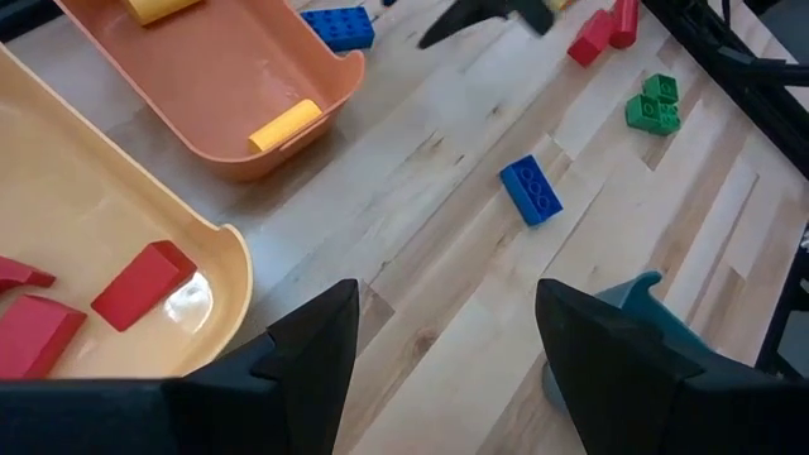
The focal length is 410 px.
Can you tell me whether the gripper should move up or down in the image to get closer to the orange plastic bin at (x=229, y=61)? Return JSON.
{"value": "up"}

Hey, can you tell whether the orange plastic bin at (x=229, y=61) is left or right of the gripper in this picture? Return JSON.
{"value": "left"}

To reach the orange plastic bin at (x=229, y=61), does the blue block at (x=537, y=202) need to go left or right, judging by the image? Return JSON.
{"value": "left"}

